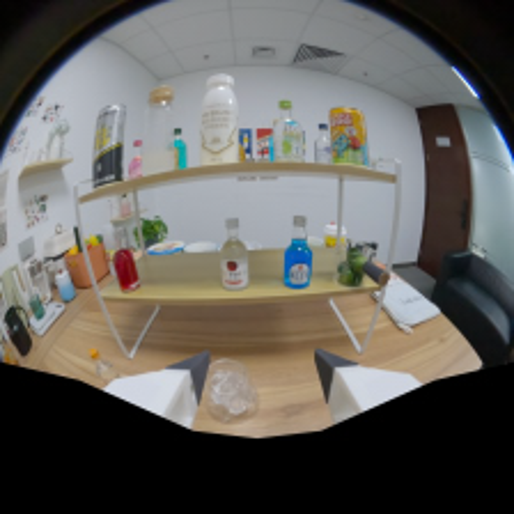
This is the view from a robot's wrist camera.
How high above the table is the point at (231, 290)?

~16.3 centimeters

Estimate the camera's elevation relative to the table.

~30.7 centimeters

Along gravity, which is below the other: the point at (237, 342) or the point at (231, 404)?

the point at (237, 342)

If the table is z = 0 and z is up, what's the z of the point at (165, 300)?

~15.8 centimeters

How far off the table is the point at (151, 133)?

~39.3 centimeters

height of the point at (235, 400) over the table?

~5.5 centimeters

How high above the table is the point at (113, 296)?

~16.0 centimeters

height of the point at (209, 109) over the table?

~41.3 centimeters

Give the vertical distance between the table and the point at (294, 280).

~17.7 centimeters

